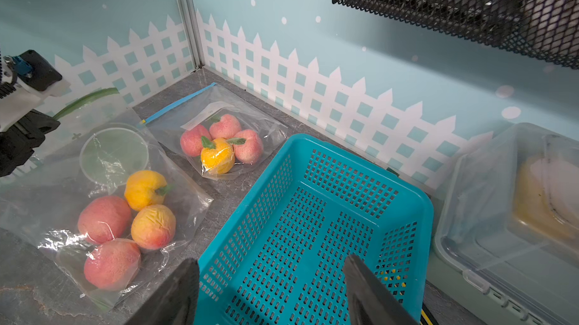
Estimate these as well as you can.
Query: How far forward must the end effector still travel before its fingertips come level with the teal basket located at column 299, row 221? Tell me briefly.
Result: Still 26.8 centimeters.
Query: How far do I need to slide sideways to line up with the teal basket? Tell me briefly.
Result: 5.6 centimeters right, approximately.
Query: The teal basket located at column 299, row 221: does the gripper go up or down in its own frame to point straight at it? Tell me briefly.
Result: You'd move down.
